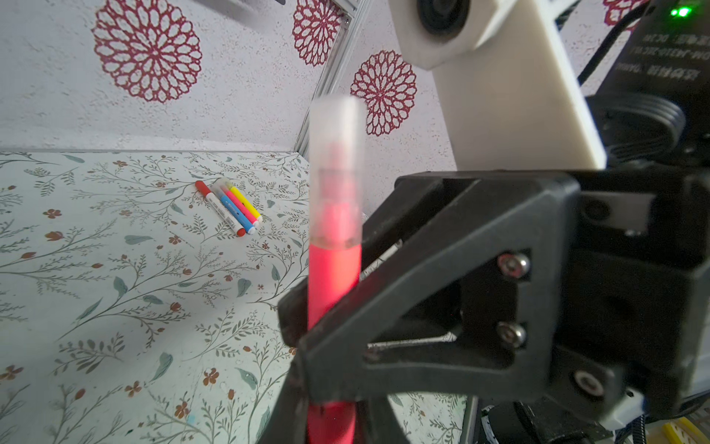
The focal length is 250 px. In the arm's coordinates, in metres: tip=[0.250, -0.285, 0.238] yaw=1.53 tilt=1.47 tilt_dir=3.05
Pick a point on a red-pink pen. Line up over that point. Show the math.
Red-pink pen: pixel (331, 239)
Where the gripper would land: (332, 363)
Offset right in the picture ≈ -0.023 m
Offset up in the picture ≈ 0.003 m
Picture right, in the arm's axes = (cos(yaw), sin(yaw)) = (cos(1.53), sin(1.53)) = (0.041, 0.999)
Picture up, in the arm's axes = (-sin(yaw), cos(yaw)) = (-0.999, 0.041)
Move = offset right × picture right + offset up × picture up = -0.023 × (0.041, 0.999) + 0.003 × (-0.999, 0.041) = (-0.004, -0.023) m
Goal = tip + move = (0.250, -0.285) + (-0.004, -0.023) = (0.246, -0.308) m
Distance to move = √((-0.004)² + (-0.023)²) = 0.023 m
Lined up already (within 0.02 m)? 0.023 ≥ 0.02, so no
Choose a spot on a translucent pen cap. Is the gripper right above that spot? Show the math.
Translucent pen cap: pixel (331, 191)
Where the gripper would land: (332, 363)
Offset right in the picture ≈ -0.027 m
Offset up in the picture ≈ 0.009 m
Picture right, in the arm's axes = (cos(yaw), sin(yaw)) = (cos(1.53), sin(1.53)) = (0.041, 0.999)
Picture up, in the arm's axes = (-sin(yaw), cos(yaw)) = (-0.999, 0.041)
Move = offset right × picture right + offset up × picture up = -0.027 × (0.041, 0.999) + 0.009 × (-0.999, 0.041) = (-0.010, -0.027) m
Goal = tip + move = (0.250, -0.285) + (-0.010, -0.027) = (0.240, -0.312) m
Distance to move = √((-0.010)² + (-0.027)²) = 0.029 m
Lined up (within 0.02 m)? 0.029 ≥ 0.02, so no
